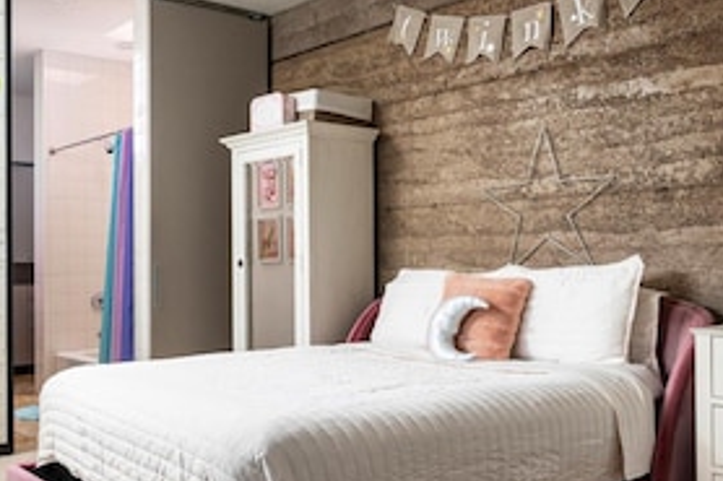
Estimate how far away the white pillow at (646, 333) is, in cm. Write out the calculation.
Opposite edges: (650, 288), (643, 365)
True span ≈ 30.0 cm
Apparent span = √((650 - 643)² + (365 - 288)²) = 77 px
Focal length ≈ 780 px
Distance = focal length · true span / apparent span = 780 · 30.0 / 77 = 303.9 cm
